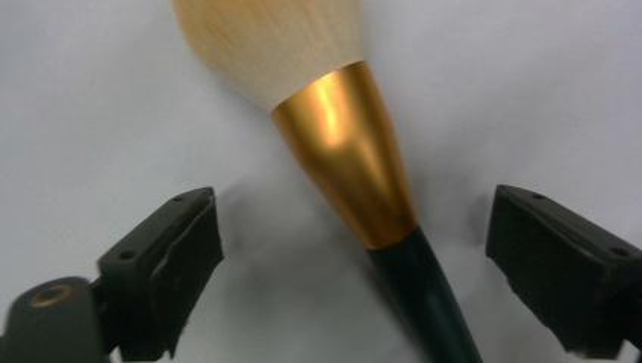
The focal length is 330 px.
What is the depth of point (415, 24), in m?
0.100
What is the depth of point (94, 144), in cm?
10.5
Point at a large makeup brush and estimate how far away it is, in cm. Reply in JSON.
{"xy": [282, 46], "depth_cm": 7.6}
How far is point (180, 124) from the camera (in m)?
0.104
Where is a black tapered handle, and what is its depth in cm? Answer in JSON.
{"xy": [406, 265], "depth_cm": 8.9}
